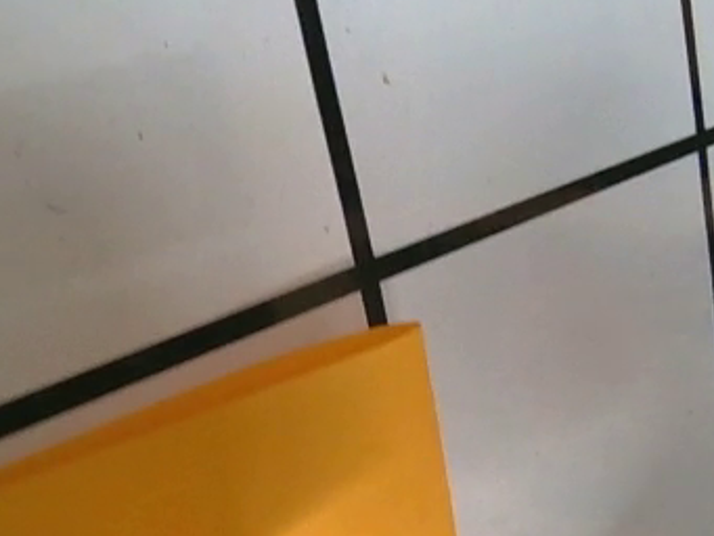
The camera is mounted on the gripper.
Looking through the camera, pixel 547,457 is about 155 mm away.
From the viewpoint of this photo, pixel 614,88 is 166 mm away.
The Euclidean distance from pixel 269,442 to pixel 547,457 measures 67 mm.
Relative to the camera, pixel 225,26 sits at a depth of 111 mm.
From the look of it, pixel 235,488 is 107 mm from the camera.
The distance between the camera and pixel 237,266 comes out to 112 mm.
From the look of it, pixel 3,116 is 93 mm from the camera.
